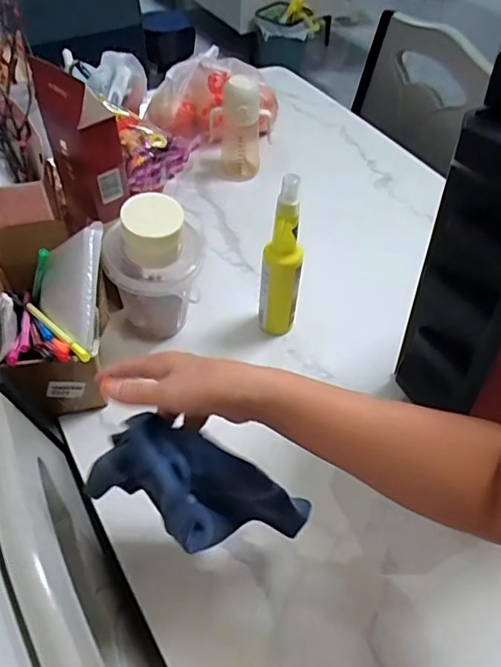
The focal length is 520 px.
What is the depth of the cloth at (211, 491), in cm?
43.6
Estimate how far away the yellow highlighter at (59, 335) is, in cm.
58.3
